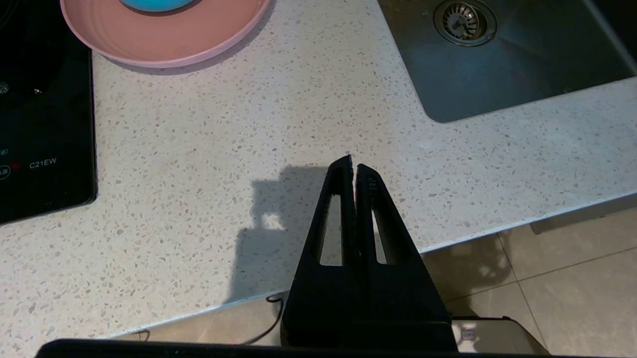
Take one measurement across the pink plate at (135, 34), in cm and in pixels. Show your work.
Physical size ≈ 14.7 cm
Endpoints: (74, 34), (246, 34)
Size in the image = 246 − 74 = 172 px
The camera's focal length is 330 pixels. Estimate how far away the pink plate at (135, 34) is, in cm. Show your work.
Distance = focal length × physical size ÷ size in the image = 330 × 14.7 ÷ 172 = 28.2 cm
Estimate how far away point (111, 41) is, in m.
0.295
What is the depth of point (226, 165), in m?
0.261
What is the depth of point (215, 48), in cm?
27.8
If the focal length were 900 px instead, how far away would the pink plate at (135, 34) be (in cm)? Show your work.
Distance = focal length × physical size ÷ size in the image = 900 × 14.7 ÷ 172 = 76.9 cm
